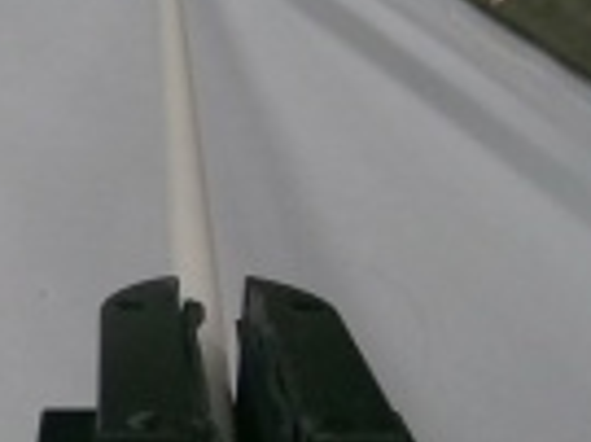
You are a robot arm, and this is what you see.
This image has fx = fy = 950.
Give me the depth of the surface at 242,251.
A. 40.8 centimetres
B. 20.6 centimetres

B

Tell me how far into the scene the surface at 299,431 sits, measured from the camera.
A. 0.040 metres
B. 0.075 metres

B

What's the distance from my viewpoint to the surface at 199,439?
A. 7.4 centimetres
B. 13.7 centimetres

A

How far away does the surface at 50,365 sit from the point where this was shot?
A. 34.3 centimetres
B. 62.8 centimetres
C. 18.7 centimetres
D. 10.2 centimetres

C

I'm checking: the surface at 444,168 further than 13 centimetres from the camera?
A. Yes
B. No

A

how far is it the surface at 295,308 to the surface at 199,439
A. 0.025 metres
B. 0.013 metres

A

